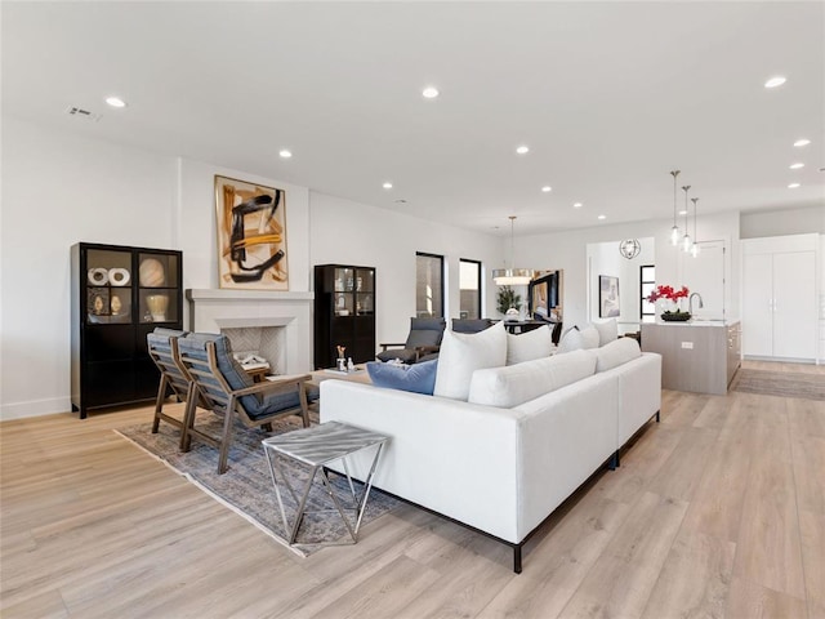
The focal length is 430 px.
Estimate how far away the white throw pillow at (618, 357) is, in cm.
332.6
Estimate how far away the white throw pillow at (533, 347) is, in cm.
284.4
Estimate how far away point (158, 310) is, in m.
4.664
